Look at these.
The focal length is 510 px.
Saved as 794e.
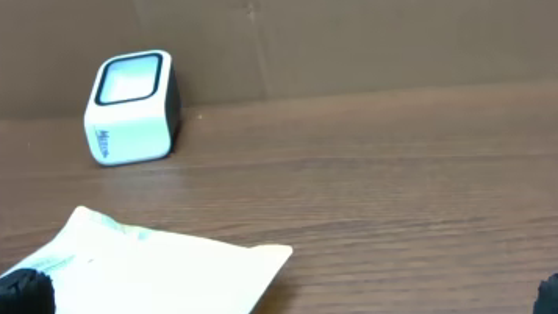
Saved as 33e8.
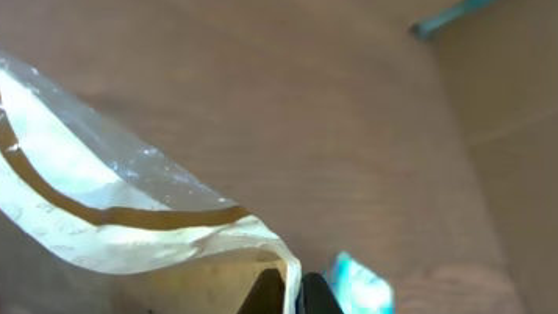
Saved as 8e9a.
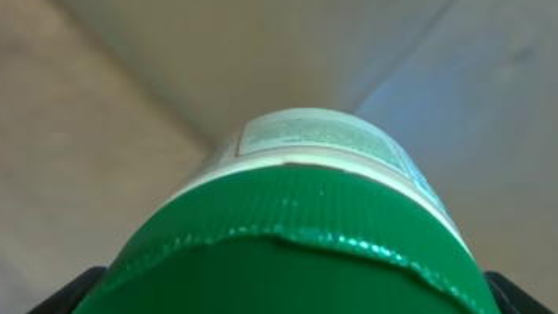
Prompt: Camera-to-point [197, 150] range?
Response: approx. 417 mm

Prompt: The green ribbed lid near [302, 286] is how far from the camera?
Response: approx. 62 mm

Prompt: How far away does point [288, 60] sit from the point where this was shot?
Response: approx. 338 mm

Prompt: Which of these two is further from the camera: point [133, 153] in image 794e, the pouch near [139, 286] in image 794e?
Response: point [133, 153] in image 794e

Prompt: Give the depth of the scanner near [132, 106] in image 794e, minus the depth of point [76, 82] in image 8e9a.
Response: 141 mm

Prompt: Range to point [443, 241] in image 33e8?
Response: approx. 592 mm

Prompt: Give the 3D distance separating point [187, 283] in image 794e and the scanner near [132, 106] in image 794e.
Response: approx. 258 mm

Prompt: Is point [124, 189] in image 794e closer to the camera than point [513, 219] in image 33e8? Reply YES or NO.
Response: YES

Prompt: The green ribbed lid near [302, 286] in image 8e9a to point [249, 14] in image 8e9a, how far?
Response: approx. 298 mm

